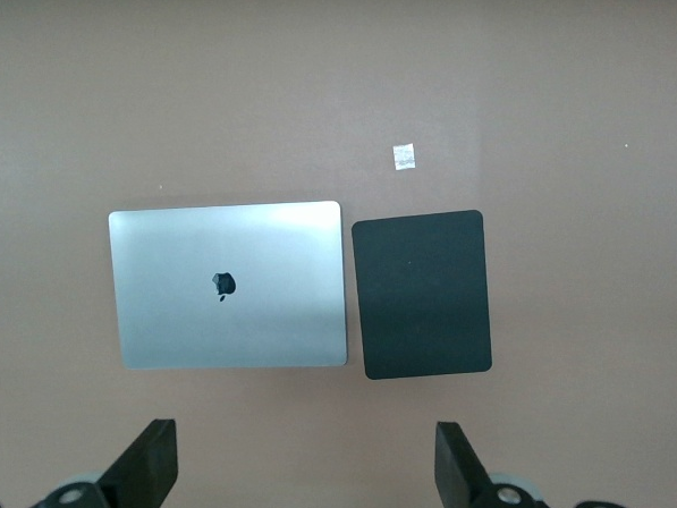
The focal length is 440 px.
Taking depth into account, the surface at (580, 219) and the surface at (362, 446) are 40 centimeters apart.
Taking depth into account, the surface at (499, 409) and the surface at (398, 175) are 33 centimeters apart.
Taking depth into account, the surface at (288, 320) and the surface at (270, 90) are 29 centimeters apart.
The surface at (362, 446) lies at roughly 58 centimeters from the camera.
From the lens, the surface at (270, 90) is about 55 centimeters away.
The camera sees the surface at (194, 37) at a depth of 55 centimeters.
